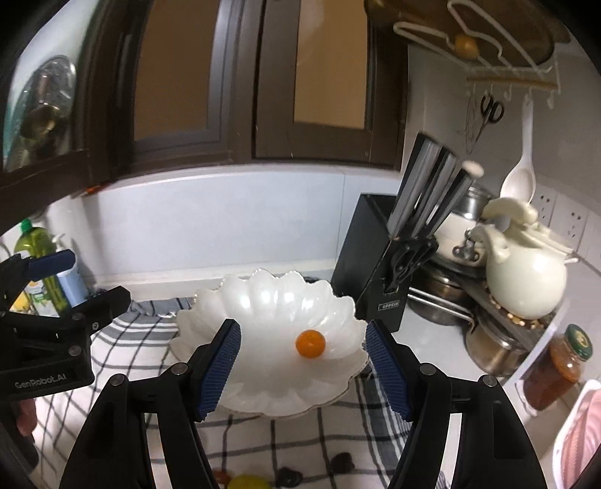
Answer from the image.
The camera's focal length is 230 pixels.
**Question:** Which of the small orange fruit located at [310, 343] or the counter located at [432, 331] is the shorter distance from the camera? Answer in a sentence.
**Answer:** Between the small orange fruit located at [310, 343] and the counter located at [432, 331], the lens is nearest to the small orange fruit.

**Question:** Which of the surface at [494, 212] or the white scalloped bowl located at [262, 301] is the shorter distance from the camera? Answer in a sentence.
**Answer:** Between the surface at [494, 212] and the white scalloped bowl located at [262, 301], the lens is nearest to the surface at [494, 212].

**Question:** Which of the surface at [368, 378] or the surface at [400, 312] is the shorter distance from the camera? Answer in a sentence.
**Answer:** Between the surface at [368, 378] and the surface at [400, 312], the lens is nearest to the surface at [368, 378].

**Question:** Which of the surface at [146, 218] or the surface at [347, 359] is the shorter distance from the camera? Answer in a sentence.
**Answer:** Between the surface at [146, 218] and the surface at [347, 359], the lens is nearest to the surface at [347, 359].

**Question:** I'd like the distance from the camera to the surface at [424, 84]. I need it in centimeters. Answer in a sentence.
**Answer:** The surface at [424, 84] lies at roughly 38.5cm from the camera.

